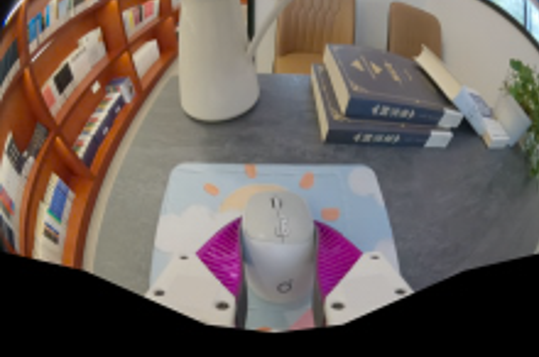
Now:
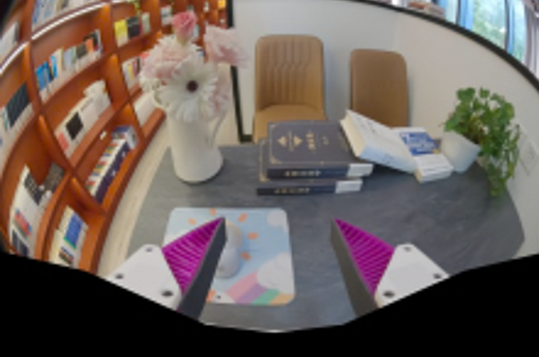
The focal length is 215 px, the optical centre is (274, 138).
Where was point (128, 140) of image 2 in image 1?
[124, 93]
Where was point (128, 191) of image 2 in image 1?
[121, 151]
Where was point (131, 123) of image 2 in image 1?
[128, 74]
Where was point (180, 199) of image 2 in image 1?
[188, 148]
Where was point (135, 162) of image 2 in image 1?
[131, 118]
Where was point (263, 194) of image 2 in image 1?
[333, 142]
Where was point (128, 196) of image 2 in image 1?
[120, 157]
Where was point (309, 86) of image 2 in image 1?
[338, 36]
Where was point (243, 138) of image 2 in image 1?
hidden
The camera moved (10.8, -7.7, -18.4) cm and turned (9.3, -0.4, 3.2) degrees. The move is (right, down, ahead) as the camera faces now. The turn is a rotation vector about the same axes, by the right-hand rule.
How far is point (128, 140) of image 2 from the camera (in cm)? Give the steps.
Same point in image 1: (124, 93)
Lens distortion: too large to triangulate
Depth ≈ 153.9 cm
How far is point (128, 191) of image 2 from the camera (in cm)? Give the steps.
Same point in image 1: (121, 151)
Lens distortion: too large to triangulate
Depth ≈ 133.7 cm
